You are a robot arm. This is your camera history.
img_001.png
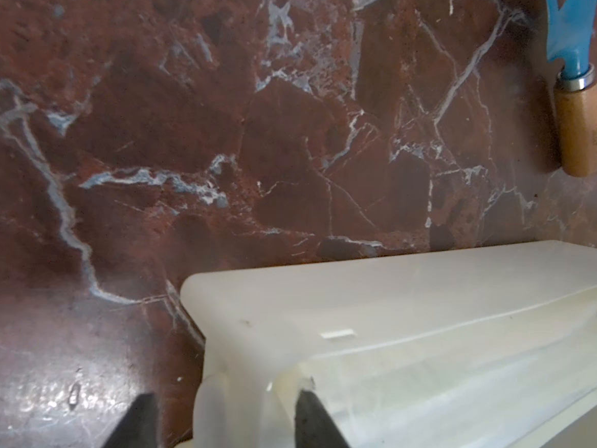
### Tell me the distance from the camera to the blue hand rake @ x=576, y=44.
approx. 24.7 centimeters

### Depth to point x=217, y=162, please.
approx. 13.0 centimeters

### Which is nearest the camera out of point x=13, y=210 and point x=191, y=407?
point x=13, y=210

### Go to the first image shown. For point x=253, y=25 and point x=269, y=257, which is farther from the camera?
point x=269, y=257

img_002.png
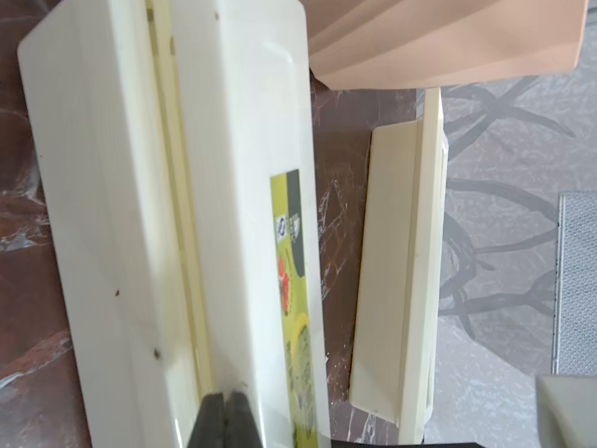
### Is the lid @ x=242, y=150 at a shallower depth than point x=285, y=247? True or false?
true

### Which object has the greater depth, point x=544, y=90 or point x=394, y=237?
point x=544, y=90

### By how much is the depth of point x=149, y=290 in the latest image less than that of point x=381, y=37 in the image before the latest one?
7.5 centimeters

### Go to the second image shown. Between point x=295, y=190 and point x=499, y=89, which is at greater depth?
point x=499, y=89

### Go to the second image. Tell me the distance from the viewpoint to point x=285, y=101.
approx. 11.7 centimeters

